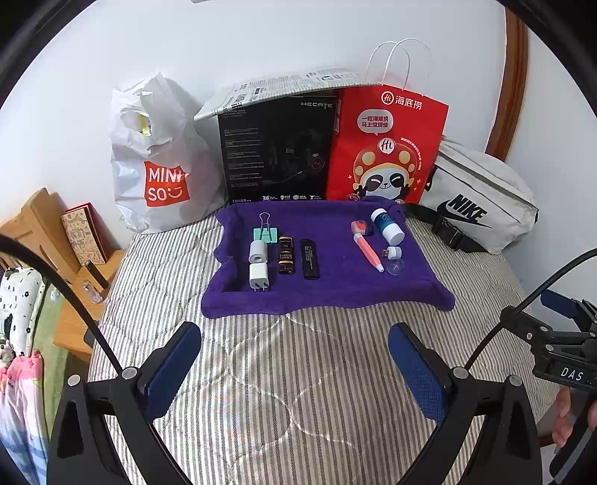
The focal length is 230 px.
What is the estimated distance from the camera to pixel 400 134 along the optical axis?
36.2 cm

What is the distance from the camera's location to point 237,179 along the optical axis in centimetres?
42.9

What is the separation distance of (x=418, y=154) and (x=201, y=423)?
0.585 metres

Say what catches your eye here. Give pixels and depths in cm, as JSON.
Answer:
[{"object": "towel", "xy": [336, 291], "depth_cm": 30.4}]

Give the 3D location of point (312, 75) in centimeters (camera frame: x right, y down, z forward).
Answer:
(3.3, -33.2, 31.5)

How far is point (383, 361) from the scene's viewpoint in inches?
10.66

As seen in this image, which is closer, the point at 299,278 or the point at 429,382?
the point at 429,382

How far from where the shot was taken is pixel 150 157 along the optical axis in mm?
262

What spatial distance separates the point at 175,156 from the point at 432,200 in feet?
1.760

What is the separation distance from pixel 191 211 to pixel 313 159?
257mm

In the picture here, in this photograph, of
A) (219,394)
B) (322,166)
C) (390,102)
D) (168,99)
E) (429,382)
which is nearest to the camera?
(429,382)

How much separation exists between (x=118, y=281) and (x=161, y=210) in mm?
161

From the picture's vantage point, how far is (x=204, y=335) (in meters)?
0.291

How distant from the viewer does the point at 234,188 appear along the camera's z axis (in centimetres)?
44.5

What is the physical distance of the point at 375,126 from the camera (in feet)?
1.158

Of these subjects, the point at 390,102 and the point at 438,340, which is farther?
the point at 390,102

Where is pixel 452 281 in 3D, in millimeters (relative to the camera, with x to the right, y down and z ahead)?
(300, 43, 361)

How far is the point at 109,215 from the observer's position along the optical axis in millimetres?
533
